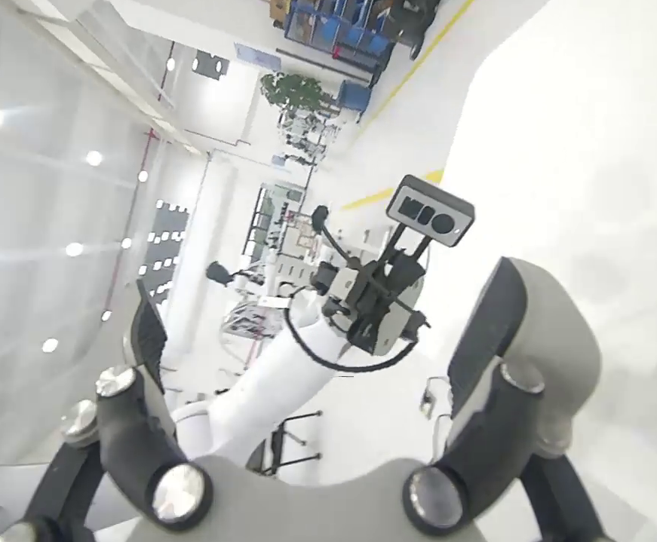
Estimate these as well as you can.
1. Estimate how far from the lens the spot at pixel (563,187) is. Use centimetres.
The depth is 39.9 centimetres.
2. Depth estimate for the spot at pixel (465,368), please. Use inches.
The spot at pixel (465,368) sits about 3.6 inches away.
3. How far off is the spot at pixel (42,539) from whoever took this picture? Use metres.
Estimated at 0.061 metres.
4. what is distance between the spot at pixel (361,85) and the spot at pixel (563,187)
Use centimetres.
Somewhere around 516.0 centimetres.
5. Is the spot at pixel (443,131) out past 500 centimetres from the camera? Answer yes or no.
No.
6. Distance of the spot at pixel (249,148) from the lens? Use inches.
Roughly 257.9 inches.
